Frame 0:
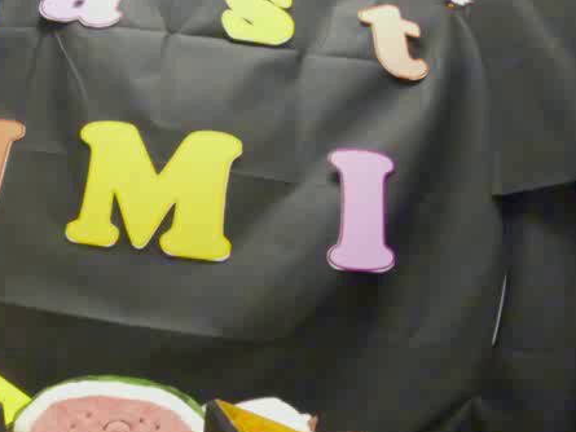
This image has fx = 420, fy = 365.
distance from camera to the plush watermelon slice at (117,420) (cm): 47
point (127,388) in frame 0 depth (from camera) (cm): 51
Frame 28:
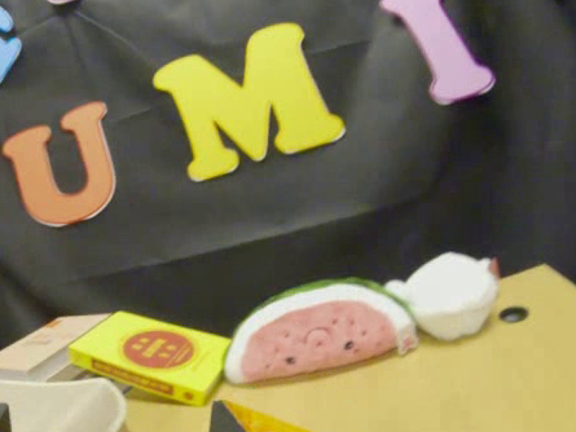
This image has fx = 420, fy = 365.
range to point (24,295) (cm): 95
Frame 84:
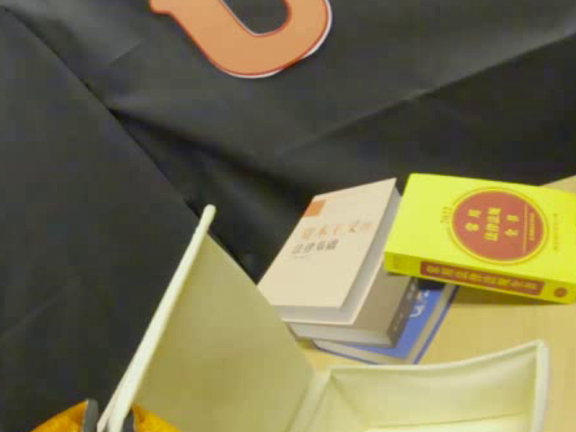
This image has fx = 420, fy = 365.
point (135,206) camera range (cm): 88
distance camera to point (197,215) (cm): 99
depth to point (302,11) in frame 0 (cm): 98
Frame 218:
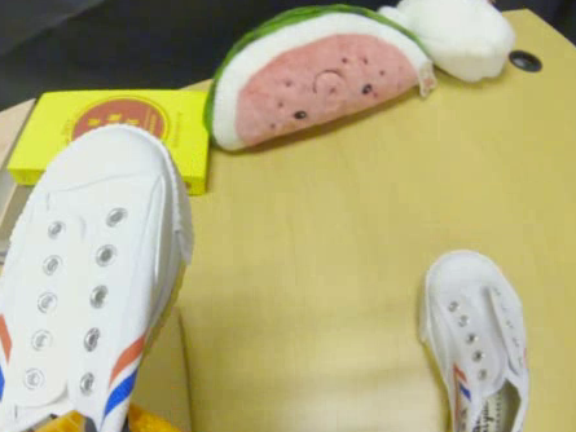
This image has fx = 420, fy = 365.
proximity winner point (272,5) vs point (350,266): point (350,266)
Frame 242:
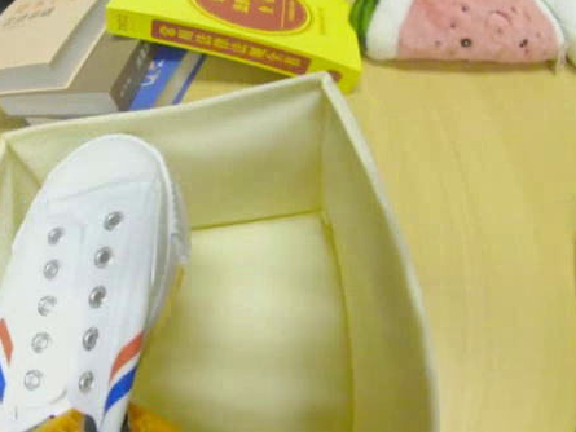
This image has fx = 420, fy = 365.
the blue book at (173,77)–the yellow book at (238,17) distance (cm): 10
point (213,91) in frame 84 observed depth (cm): 83
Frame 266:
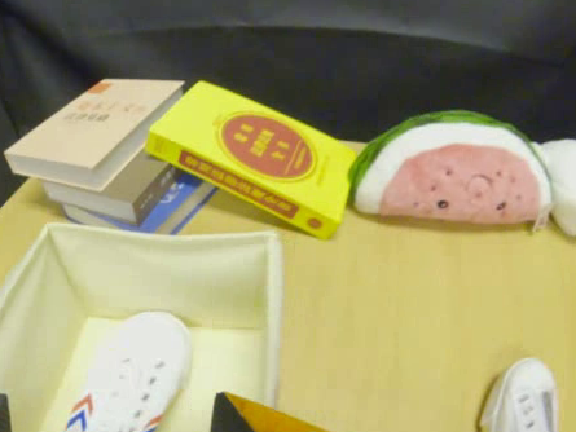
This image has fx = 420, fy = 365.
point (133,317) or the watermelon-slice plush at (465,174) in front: point (133,317)
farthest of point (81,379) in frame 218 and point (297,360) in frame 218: point (297,360) in frame 218
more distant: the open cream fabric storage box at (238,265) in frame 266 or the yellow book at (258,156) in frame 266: yellow book
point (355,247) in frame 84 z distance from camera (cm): 57
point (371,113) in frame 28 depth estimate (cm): 85
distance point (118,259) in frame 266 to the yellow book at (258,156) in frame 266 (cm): 26
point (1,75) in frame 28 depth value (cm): 92
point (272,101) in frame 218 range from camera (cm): 47
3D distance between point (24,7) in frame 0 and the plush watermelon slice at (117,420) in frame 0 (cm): 117
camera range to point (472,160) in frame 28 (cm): 85
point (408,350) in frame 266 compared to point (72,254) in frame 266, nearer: point (72,254) in frame 266
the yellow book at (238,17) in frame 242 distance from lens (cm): 37
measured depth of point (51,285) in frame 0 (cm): 75
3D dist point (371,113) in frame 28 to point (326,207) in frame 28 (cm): 25
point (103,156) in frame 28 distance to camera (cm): 92
